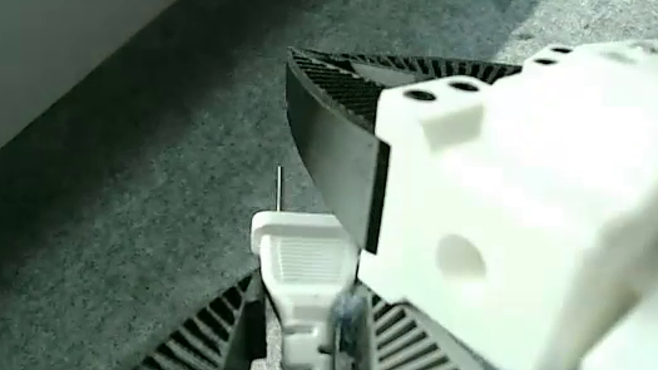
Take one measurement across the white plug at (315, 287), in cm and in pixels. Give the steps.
Physical span ≈ 1.8 cm
Edge pixels: (271, 297), (354, 279)
Span in the image = √((354 − 271)² + (297 − 279)²) = 85 px
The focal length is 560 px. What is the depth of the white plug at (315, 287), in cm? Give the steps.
Distance from the camera = focal length × physical span / span in the image = 560 × 1.8 / 85 = 11.9 cm
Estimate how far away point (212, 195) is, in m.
0.449
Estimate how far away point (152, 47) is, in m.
0.552
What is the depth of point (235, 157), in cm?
46.6
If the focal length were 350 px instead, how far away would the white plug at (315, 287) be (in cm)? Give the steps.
Distance from the camera = focal length × physical span / span in the image = 350 × 1.8 / 85 = 7.4 cm
